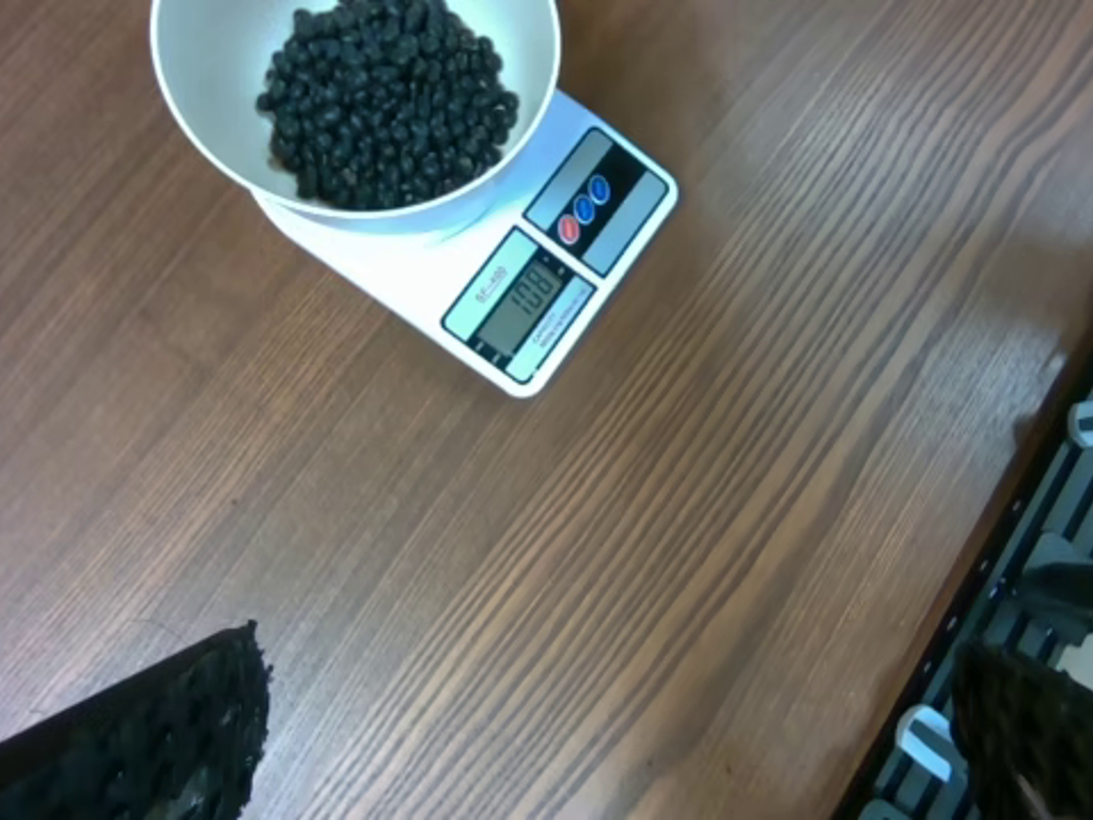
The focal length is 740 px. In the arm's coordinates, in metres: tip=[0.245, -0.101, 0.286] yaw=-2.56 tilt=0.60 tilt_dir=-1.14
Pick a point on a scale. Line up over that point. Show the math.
Scale: at (499, 285)
Going straight down, the gripper lands at: (563, 554)
Offset right in the picture ≈ -0.036 m
Offset up in the picture ≈ 0.138 m
Picture right, in the arm's axes = (cos(yaw), sin(yaw)) = (cos(-2.56), sin(-2.56)) = (-0.836, -0.549)
Picture up, in the arm's axes = (-sin(yaw), cos(yaw)) = (0.549, -0.836)
Move = offset right × picture right + offset up × picture up = -0.036 × (-0.836, -0.549) + 0.138 × (0.549, -0.836) = (0.106, -0.096) m
Target = tip + move = (0.245, -0.101) + (0.106, -0.096) = (0.351, -0.197) m
Distance to move = √(0.106² + (-0.096)²) = 0.143 m
Lined up to begin with (within 0.02 m)? 0.143 ≥ 0.02, so no
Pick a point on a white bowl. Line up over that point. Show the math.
White bowl: at (217, 37)
Going straight down, the gripper lands at: (563, 554)
Offset right in the picture ≈ -0.163 m
Offset up in the picture ≈ 0.231 m
Picture right, in the arm's axes = (cos(yaw), sin(yaw)) = (cos(-2.56), sin(-2.56)) = (-0.836, -0.549)
Picture up, in the arm's axes = (-sin(yaw), cos(yaw)) = (0.549, -0.836)
Move = offset right × picture right + offset up × picture up = -0.163 × (-0.836, -0.549) + 0.231 × (0.549, -0.836) = (0.263, -0.104) m
Target = tip + move = (0.245, -0.101) + (0.263, -0.104) = (0.508, -0.205) m
Distance to move = √(0.263² + (-0.104)²) = 0.283 m
Lined up to begin with (within 0.02 m)? 0.283 ≥ 0.02, so no
